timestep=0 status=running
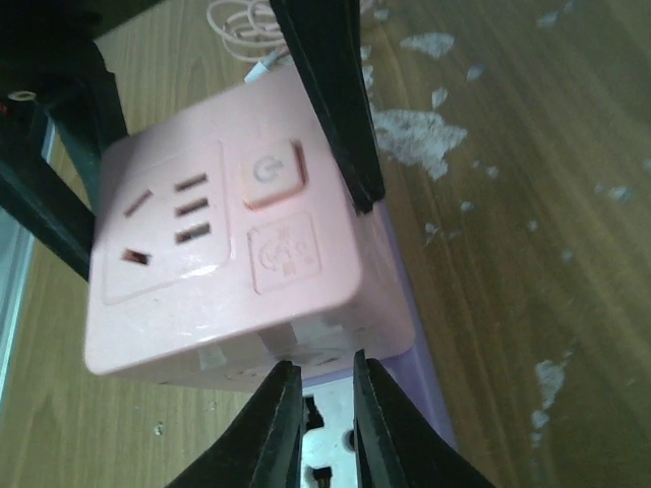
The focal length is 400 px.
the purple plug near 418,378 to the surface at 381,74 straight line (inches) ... 6
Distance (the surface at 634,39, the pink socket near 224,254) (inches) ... 7
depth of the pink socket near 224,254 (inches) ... 3
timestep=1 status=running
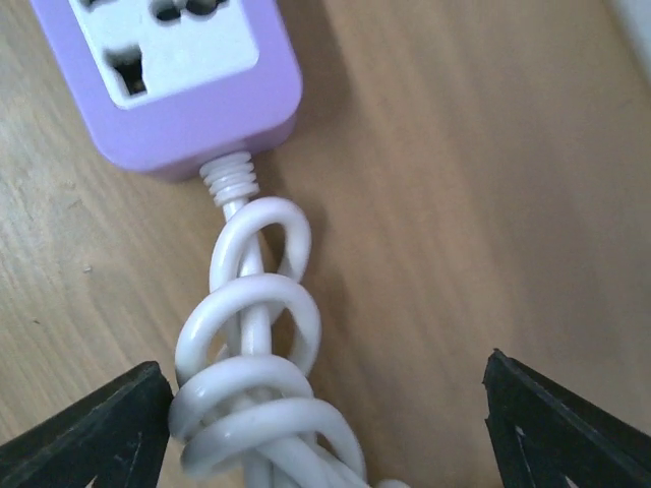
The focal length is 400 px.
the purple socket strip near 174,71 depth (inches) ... 3
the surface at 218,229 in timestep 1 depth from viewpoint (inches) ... 5
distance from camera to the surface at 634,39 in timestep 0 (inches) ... 6
